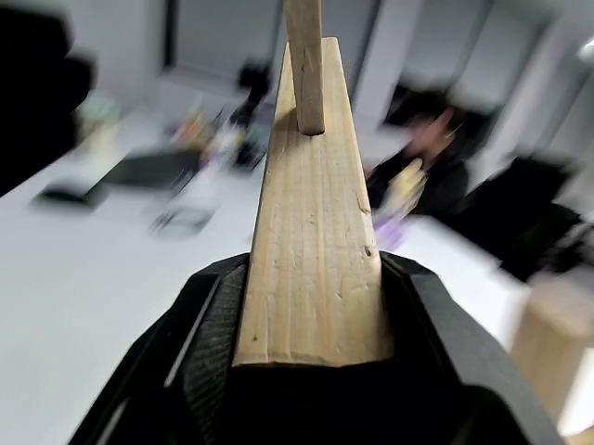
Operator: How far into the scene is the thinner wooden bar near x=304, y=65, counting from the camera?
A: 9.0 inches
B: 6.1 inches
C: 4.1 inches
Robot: C
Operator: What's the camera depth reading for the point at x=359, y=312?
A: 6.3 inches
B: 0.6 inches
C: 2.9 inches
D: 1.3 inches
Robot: C
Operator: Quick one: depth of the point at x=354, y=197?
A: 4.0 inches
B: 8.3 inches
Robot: A
